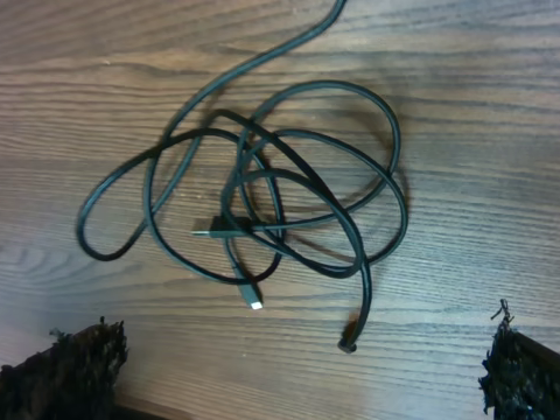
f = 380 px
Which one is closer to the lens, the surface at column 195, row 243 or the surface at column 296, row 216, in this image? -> surface at column 296, row 216
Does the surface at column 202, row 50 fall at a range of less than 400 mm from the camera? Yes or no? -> Yes.
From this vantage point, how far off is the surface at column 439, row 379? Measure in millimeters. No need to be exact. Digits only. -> 260
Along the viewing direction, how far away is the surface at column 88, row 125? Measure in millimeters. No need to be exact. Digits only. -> 287
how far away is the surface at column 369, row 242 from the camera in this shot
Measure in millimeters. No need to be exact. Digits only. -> 236
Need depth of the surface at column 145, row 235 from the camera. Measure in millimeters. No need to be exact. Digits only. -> 313
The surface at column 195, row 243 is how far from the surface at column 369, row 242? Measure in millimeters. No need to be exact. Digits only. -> 134
